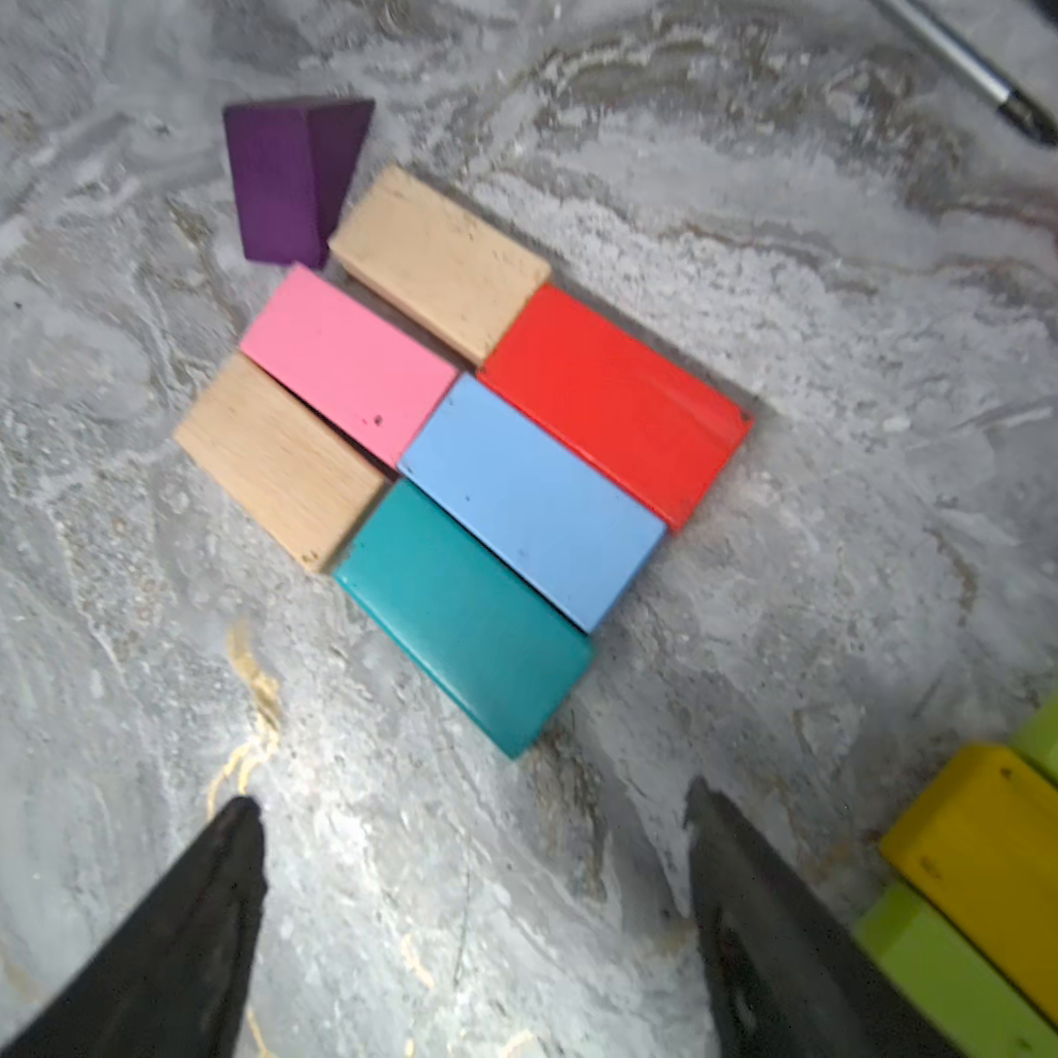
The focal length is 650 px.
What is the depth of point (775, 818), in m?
0.137
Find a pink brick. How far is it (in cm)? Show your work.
Position in the image: (349, 363)
Opposite edges: (314, 408), (378, 316)
Size in the image = sqrt((378 - 314)^2 + (408 - 316)^2) = 112 px
True size: about 2.8 cm
Distance from the camera = focal length * true size / size in the image = 650 * 2.8 / 112 = 16.2 cm
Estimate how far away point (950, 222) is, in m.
0.160
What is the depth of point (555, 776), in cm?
14.9
